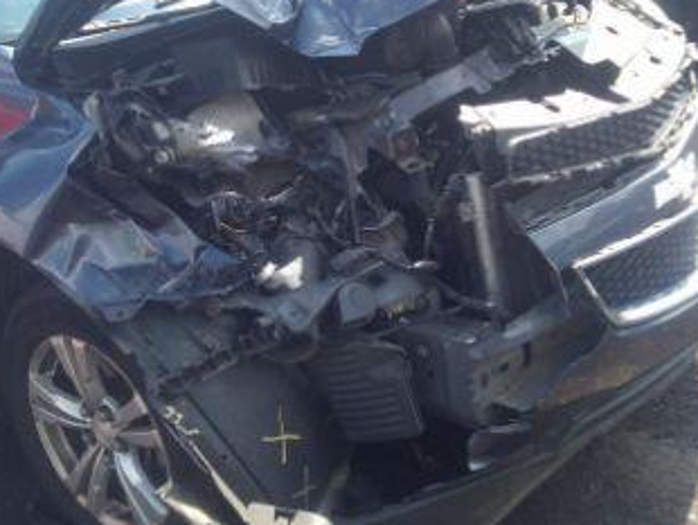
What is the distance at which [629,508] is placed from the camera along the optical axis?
126 inches

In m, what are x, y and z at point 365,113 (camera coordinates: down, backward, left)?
(-0.37, -2.88, -0.04)

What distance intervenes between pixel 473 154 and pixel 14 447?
202cm

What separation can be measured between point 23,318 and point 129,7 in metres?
1.09

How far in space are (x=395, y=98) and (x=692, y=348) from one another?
1006mm

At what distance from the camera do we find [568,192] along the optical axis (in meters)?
2.86

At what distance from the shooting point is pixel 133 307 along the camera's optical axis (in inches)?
101

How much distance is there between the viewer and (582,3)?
3714mm

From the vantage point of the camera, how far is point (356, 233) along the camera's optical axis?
2723 millimetres

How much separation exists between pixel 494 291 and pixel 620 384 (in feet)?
1.39

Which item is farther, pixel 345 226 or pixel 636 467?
pixel 636 467

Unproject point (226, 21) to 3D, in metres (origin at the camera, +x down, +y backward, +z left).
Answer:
(-0.65, -3.09, 0.33)

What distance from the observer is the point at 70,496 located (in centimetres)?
321

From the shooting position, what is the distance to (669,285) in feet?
9.79

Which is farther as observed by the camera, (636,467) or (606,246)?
(636,467)

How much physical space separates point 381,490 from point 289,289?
550 millimetres

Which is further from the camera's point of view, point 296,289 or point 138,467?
point 138,467

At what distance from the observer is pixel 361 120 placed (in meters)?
2.88

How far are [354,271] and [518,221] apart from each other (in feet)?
1.34

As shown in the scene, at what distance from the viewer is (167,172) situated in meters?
2.76

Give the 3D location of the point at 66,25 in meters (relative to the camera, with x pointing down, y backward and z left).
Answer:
(-0.62, -2.96, 0.74)
